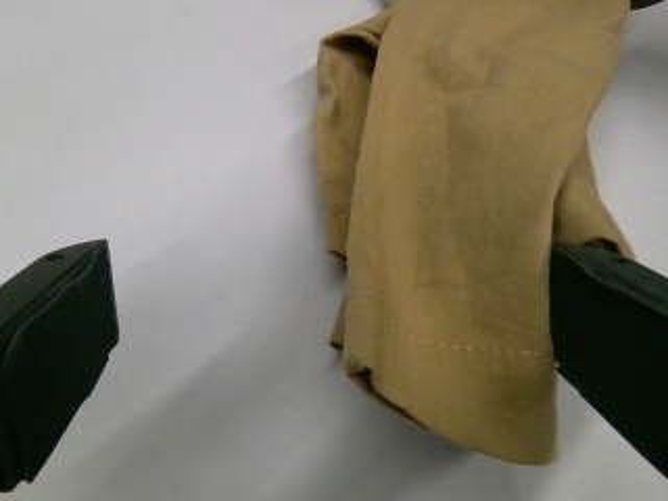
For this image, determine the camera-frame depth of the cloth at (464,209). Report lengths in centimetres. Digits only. 10.3
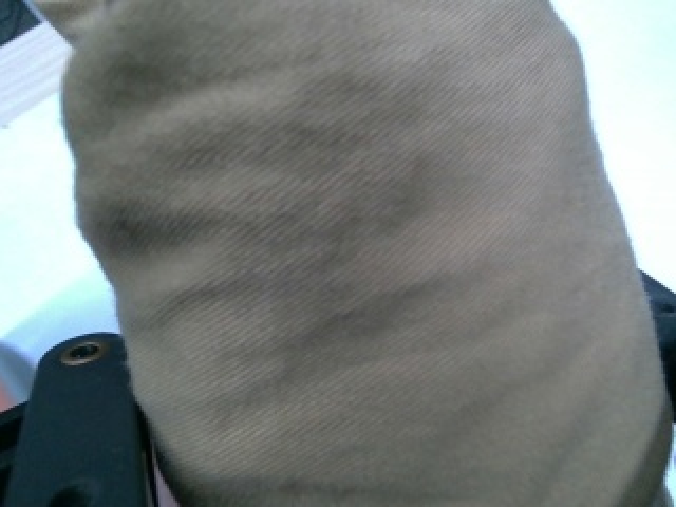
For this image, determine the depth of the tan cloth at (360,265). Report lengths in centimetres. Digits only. 5.5
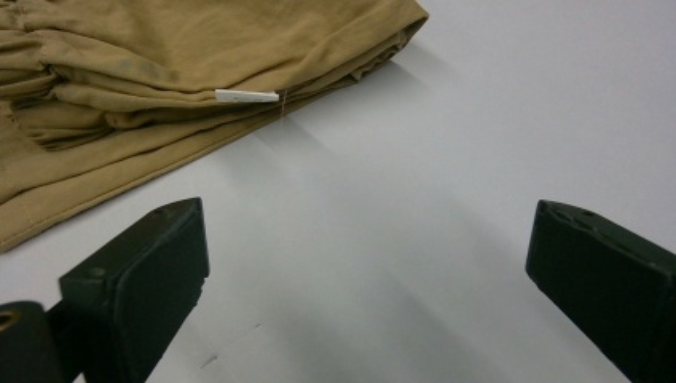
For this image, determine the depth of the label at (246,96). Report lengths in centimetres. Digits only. 16.0
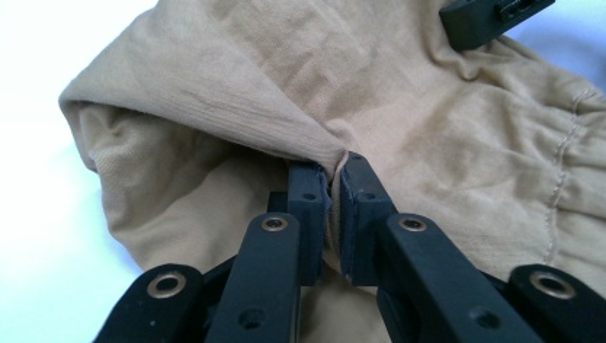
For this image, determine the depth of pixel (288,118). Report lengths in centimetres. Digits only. 10.1
